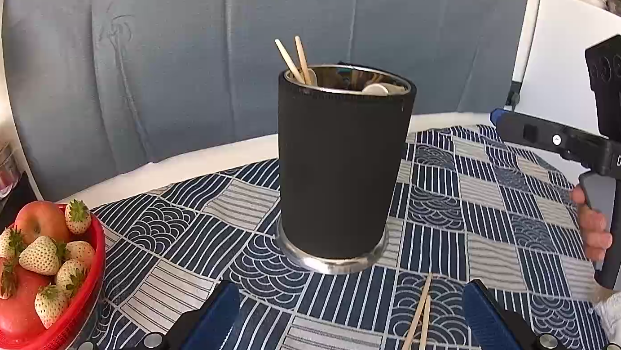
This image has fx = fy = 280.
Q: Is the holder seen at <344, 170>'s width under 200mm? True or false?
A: True.
